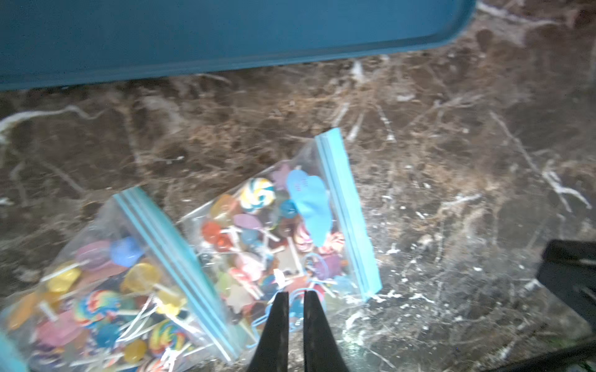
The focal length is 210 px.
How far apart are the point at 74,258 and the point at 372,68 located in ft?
0.86

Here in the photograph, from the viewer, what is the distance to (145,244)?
15.7 centimetres

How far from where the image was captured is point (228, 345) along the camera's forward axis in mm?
174

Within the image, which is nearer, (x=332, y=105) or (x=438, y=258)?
(x=332, y=105)

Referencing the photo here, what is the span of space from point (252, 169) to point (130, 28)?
119 mm

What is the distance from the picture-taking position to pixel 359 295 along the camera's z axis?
0.695 ft

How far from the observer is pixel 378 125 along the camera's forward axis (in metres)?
0.18

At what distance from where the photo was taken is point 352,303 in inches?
8.38

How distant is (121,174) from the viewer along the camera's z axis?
0.16 m

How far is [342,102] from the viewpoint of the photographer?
17.1 centimetres

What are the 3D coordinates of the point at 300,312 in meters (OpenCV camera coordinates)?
(0.005, 0.106, 0.187)

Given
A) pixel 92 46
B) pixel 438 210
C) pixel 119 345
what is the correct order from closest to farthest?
pixel 92 46
pixel 119 345
pixel 438 210

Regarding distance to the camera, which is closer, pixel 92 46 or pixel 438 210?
pixel 92 46

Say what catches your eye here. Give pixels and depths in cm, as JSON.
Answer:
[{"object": "light-blue zip strip", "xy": [349, 211], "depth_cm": 19.0}, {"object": "blue cloud-shaped label", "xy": [309, 205], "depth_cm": 16.0}, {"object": "candies", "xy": [258, 194], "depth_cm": 15.6}]

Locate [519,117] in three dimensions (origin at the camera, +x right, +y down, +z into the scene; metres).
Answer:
(0.210, -0.060, 0.194)

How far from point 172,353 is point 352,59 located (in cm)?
26.5

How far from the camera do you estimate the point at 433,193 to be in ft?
0.65

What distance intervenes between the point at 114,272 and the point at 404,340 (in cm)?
28.8
